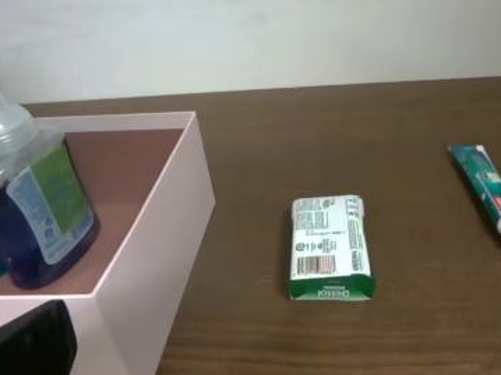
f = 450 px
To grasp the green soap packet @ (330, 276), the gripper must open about two inches.
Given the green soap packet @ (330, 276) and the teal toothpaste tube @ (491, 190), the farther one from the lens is the teal toothpaste tube.
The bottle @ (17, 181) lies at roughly twelve inches from the camera.
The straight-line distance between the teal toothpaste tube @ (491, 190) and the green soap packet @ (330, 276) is six inches.
